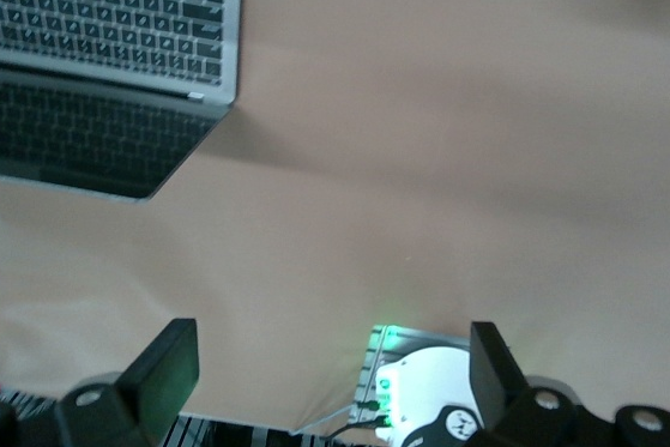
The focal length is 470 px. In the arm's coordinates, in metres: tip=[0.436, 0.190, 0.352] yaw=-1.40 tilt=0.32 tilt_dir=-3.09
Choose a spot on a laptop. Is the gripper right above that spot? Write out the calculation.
Laptop: at (102, 6)
Spot straight below the gripper: (366, 75)
Error right in the image: about -0.262 m
Error up in the image: about 0.074 m
Image right, in the arm's axes = (cos(yaw), sin(yaw)) = (cos(-1.40), sin(-1.40)) = (0.170, -0.985)
Image up, in the arm's axes = (-sin(yaw), cos(yaw)) = (0.985, 0.170)
Move = error right * image right + error up * image up = -0.262 * (0.170, -0.985) + 0.074 * (0.985, 0.170) = (0.028, 0.271) m
Target = tip + move = (0.436, 0.190) + (0.028, 0.271) = (0.464, 0.461) m
Length of the move = sqrt(0.028^2 + 0.271^2) = 0.272 m
Lined up (within 0.02 m)? 0.272 >= 0.02, so no
